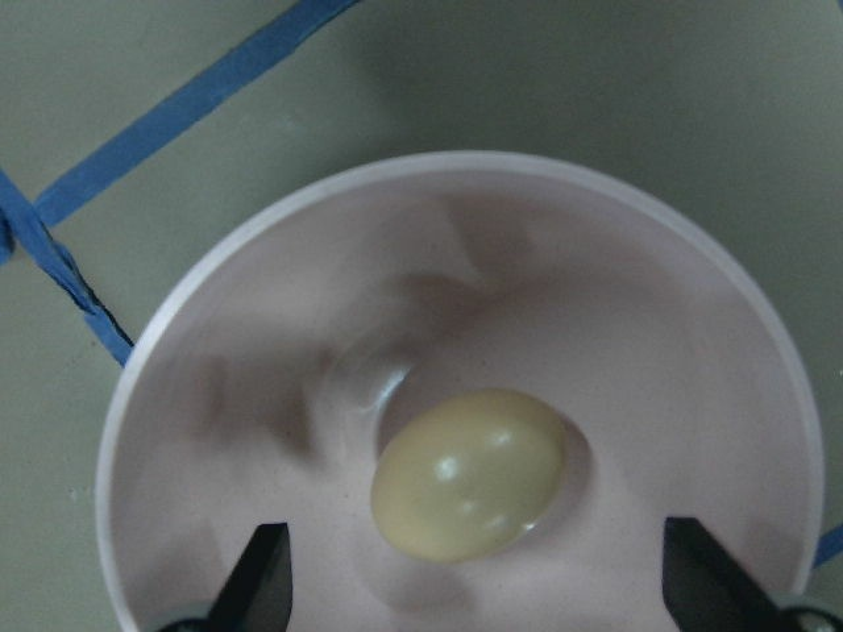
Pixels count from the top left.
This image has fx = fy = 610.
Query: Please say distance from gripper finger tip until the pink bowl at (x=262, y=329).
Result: Around 7.6 cm to the pink bowl at (x=262, y=329).
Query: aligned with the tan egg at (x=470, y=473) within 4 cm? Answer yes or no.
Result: Yes.
